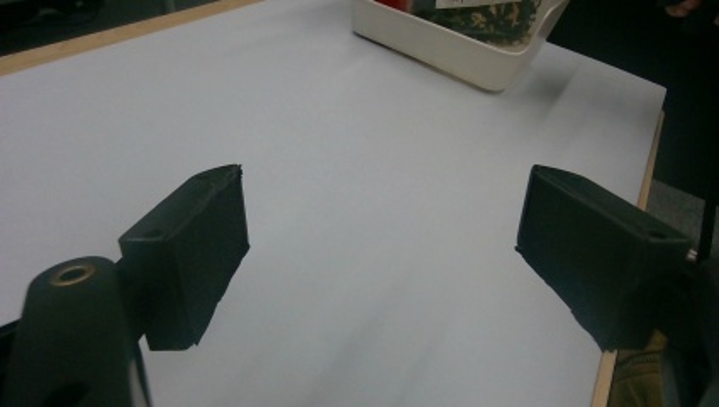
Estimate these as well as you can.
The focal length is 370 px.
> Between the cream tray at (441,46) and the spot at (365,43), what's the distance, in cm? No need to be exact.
about 10 centimeters
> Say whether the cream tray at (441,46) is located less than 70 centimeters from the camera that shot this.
yes
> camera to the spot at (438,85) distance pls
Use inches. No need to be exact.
about 16 inches
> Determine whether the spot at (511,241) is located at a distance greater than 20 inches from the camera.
no
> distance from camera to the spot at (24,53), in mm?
about 379 millimeters
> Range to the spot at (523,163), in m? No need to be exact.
about 0.34 meters
